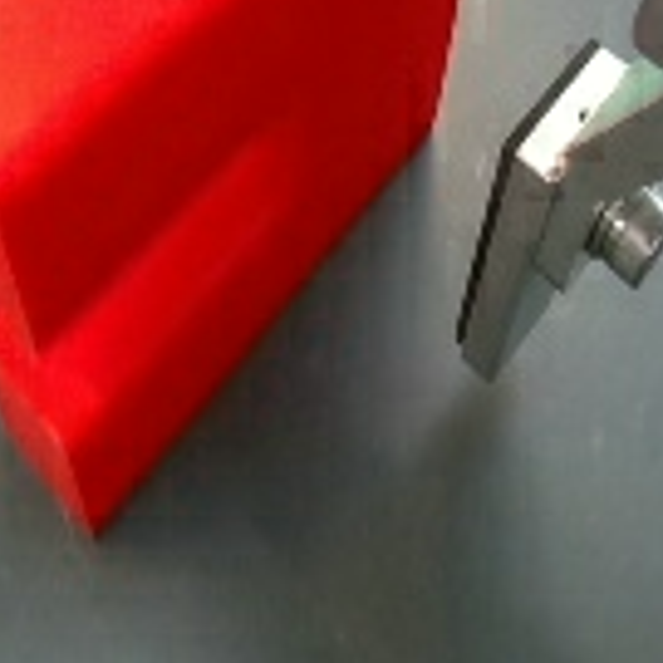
distance from the surface at (478, 631) to the surface at (154, 562) is roughly 5.2 centimetres
Of the surface at (154, 562) and the surface at (144, 56), the one nearer the lens is the surface at (144, 56).
The surface at (351, 572) appears at a camera distance of 12.7 centimetres.
From the viewpoint of this photo, the surface at (228, 640) is 12.0 centimetres away.
